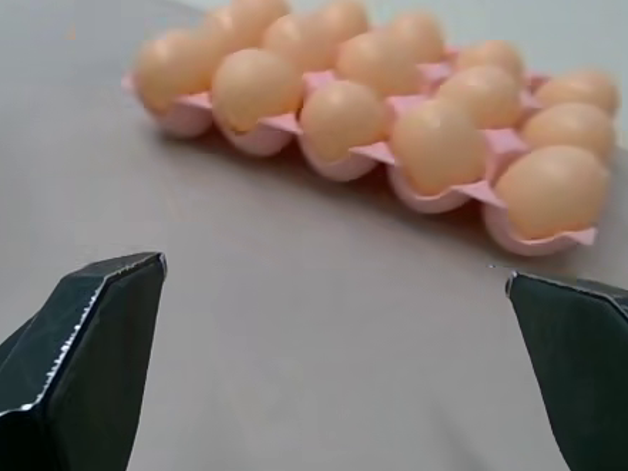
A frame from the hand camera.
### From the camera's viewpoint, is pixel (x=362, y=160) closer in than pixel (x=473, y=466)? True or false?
false

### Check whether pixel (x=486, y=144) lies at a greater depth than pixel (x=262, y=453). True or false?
true

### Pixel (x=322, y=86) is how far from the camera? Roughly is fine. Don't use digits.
twenty-seven centimetres

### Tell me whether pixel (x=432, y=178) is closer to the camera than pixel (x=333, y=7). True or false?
true

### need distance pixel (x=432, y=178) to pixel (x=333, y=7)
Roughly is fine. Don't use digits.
sixteen centimetres

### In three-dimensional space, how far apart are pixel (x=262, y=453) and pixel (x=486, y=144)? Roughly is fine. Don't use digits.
seventeen centimetres

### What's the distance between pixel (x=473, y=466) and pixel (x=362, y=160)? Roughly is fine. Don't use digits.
fourteen centimetres

